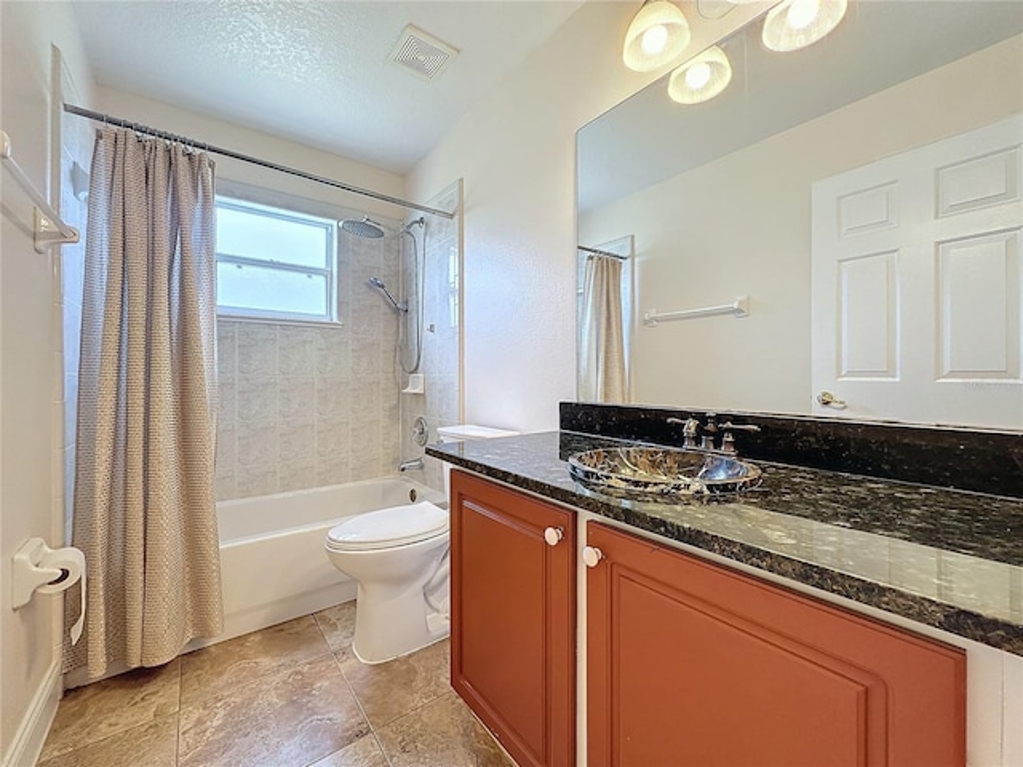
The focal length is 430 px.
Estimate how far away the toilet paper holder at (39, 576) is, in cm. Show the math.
Edges: (12, 604), (69, 567)
True span ~ 17.3 cm
Span in the image = sqrt((69 - 12)**2 + (604 - 567)**2) = 68 px
Depth = focal length * true span / span in the image = 430 * 17.3 / 68 = 109.4 cm
